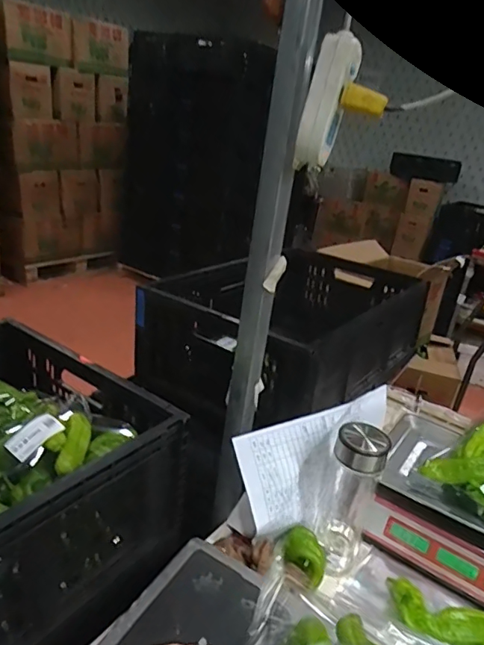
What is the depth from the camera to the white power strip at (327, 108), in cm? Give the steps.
Opposite edges: (348, 30), (309, 167)
Actual size across the line of sight ~ 14.9 cm
Apparent size = sqrt((348 - 309)**2 + (167 - 30)**2) = 142 px
Focal length ~ 490 px
Distance = focal length * actual size / apparent size = 490 * 14.9 / 142 = 51.4 cm
